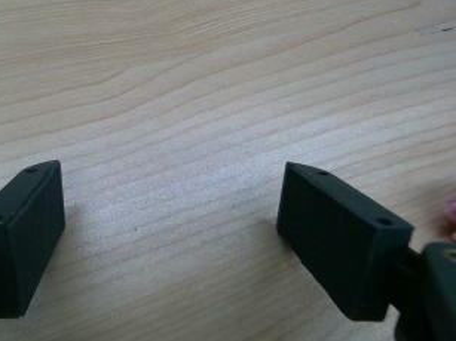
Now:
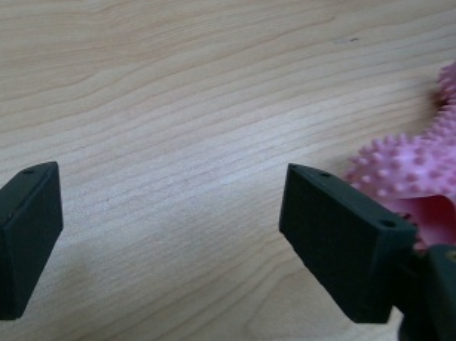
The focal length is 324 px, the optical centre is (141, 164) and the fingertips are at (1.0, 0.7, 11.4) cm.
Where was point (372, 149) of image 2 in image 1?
out of view
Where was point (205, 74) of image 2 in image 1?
[257, 73]
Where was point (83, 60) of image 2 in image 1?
[112, 54]
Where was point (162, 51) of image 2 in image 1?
[205, 44]
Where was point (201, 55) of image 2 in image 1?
[252, 49]
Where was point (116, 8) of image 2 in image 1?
out of view
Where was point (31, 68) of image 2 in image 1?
[52, 64]
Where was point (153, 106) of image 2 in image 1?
[193, 111]
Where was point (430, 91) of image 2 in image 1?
out of view
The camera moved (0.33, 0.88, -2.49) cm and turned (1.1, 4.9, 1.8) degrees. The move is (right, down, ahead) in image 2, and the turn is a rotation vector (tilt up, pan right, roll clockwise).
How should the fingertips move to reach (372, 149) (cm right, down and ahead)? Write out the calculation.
Match in image 1: out of view, so can't triangulate
Estimated depth ≈ 12.2 cm
Right of the camera = (x - centre x) * depth / focal length = (372 - 141) * 12.2 / 324 = 8.7 cm
Down from the camera = (y - centre y) * depth / focal length = (149 - 164) * 12.2 / 324 = -0.6 cm
Offset = (right, down, depth) - fingertips = (8.7, -0.6, 12.2) - (1.0, 0.7, 11.4) = (7.7, -1.3, 0.8) cm
Would the fingertips close on that exact spot? no
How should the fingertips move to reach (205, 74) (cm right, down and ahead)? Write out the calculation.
Match in image 1: (257, 73)
Lens distortion: small
Corrected for the turn = (257, 73) rotated by (-1.1, -4.9, -1.8) degrees = (223, 79)
Disparity in x = 223 - 205 = 18 px
Pixels from centre = 223 - 141 = 82 px
Depth = (focal length * move right - pixels from centre * move ahead) / disparity = (324 * 0.33 - 82 * (-2.49)) / 18 = (106.92 - (-204.18)) / 18 = 311.1 / 18 = 17.3 cm
Right of the camera = (x - centre x) * depth / focal length = (205 - 141) * 17.3 / 324 = 3.4 cm
Down from the camera = (y - centre y) * depth / focal length = (74 - 164) * 17.3 / 324 = -4.8 cm
Offset = (right, down, depth) - fingertips = (3.4, -4.8, 17.3) - (1.0, 0.7, 11.4) = (2.4, -5.5, 5.9) cm
Would the fingertips close on that exact spot? no
